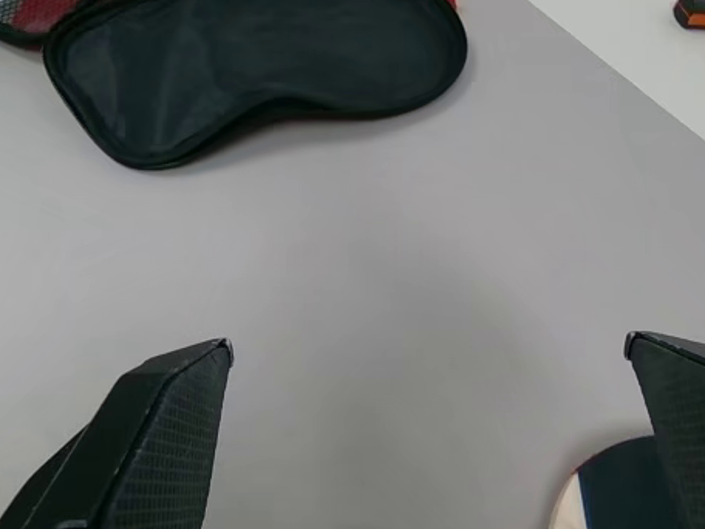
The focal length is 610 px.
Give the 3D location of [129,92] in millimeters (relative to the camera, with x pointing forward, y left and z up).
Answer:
(338, 121, 93)

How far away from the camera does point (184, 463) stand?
0.261ft

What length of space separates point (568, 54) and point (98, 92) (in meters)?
0.32

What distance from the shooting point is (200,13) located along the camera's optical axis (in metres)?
0.38

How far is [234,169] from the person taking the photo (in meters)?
0.34

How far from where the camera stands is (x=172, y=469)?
7.5 centimetres

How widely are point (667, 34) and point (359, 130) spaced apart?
11.92 inches

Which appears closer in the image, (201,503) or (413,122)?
(201,503)

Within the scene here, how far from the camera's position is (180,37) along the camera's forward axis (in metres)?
0.36

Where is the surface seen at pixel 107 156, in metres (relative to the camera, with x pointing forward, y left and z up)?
(0.329, 0.130, 0.057)

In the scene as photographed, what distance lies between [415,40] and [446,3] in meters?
0.05

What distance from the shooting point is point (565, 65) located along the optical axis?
17.48 inches

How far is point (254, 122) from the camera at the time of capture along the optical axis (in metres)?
0.36

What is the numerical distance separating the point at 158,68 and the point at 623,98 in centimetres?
31.2

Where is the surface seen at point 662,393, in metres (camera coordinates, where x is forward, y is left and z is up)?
(0.093, -0.049, -0.020)

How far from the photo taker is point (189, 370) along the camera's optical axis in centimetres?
8.4

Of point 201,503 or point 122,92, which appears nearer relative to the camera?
point 201,503

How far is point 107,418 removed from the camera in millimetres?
71

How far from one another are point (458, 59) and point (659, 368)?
0.35 meters

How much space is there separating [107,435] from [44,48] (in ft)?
1.12
